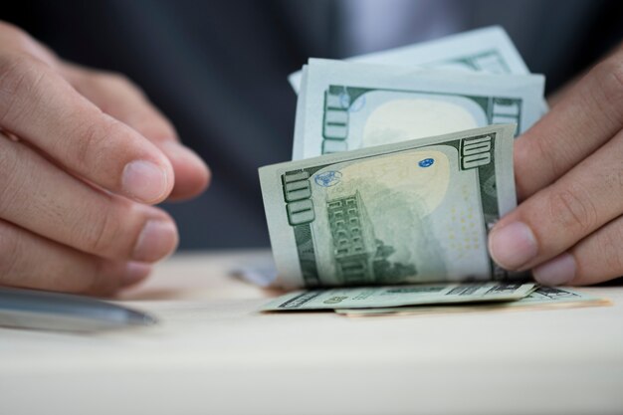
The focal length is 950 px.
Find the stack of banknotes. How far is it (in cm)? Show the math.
Location: (403, 176)
Endpoints: (313, 308), (502, 30)
Size in pixels = √((502 − 313)² + (308 − 30)²) = 336 px
Actual size ≈ 8.8 cm
Distance from the camera = focal length × actual size ÷ size in pixels = 950 × 8.8 ÷ 336 = 24.9 cm
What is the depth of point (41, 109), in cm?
24.1
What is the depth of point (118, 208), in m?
0.256
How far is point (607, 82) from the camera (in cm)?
23.9
